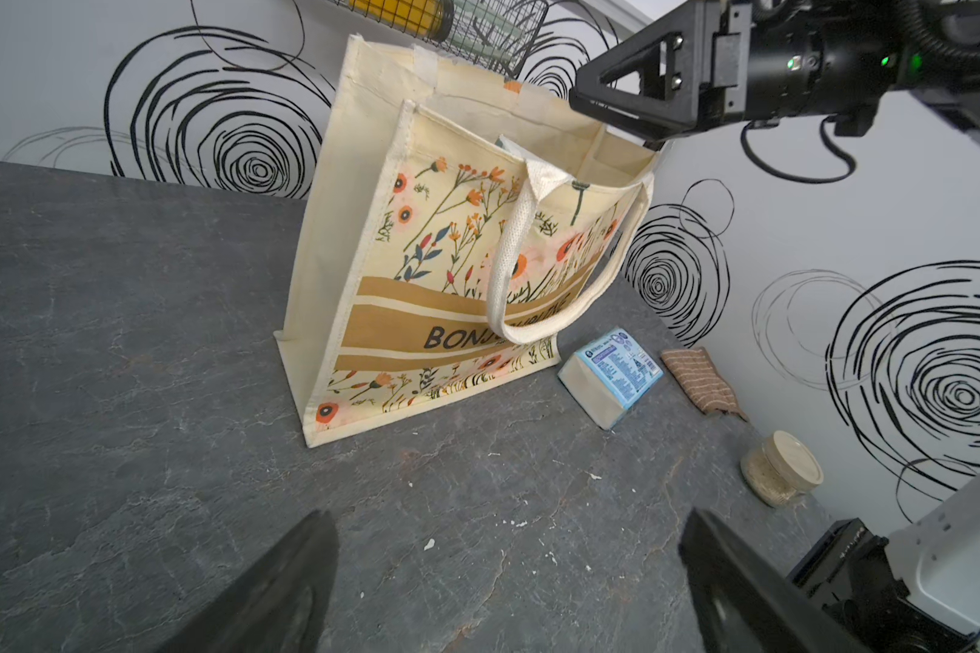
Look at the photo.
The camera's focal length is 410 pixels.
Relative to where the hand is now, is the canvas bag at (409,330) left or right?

left

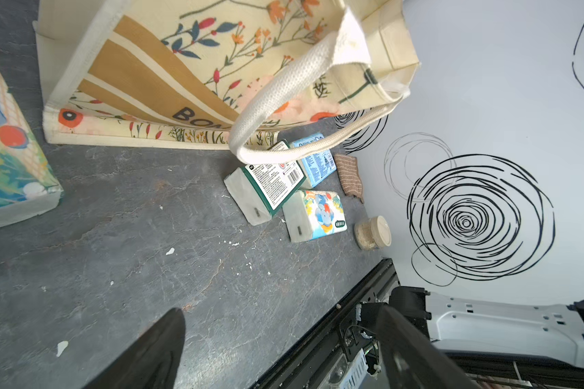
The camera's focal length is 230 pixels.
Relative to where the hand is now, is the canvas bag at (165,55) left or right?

left

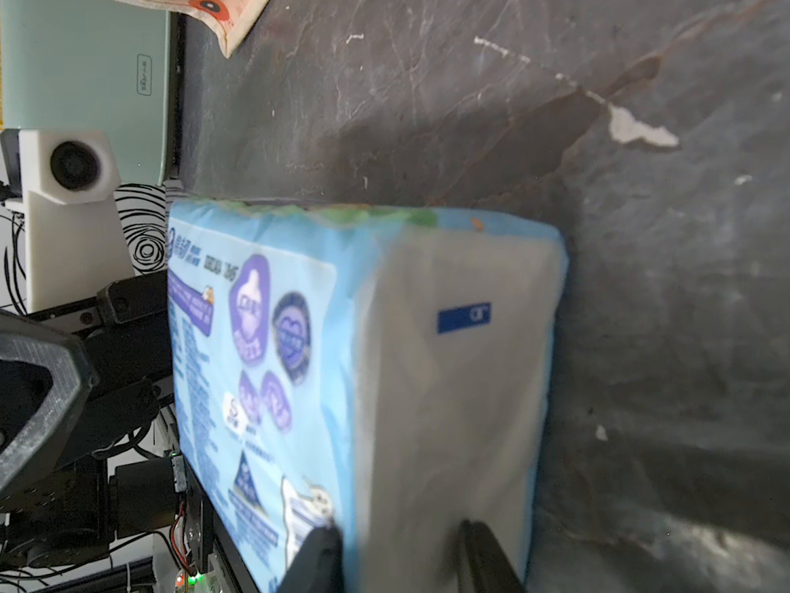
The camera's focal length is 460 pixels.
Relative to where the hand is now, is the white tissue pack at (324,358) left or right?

left

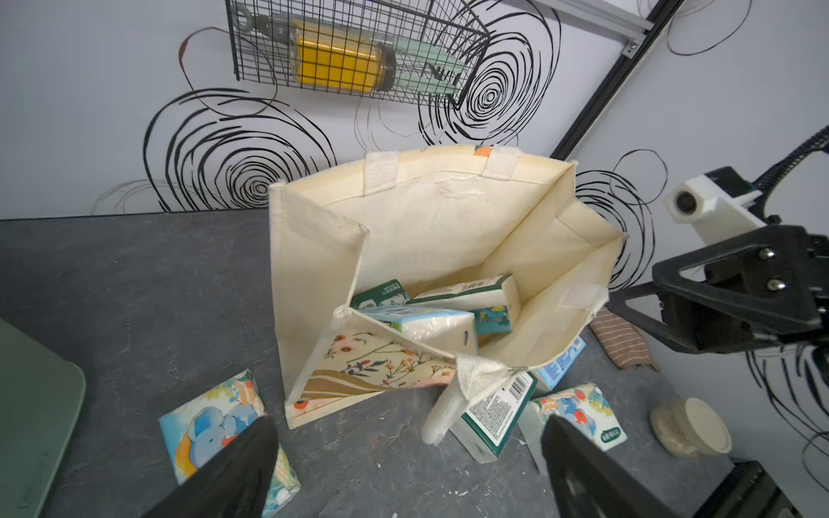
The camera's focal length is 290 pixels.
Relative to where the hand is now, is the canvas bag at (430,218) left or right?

right

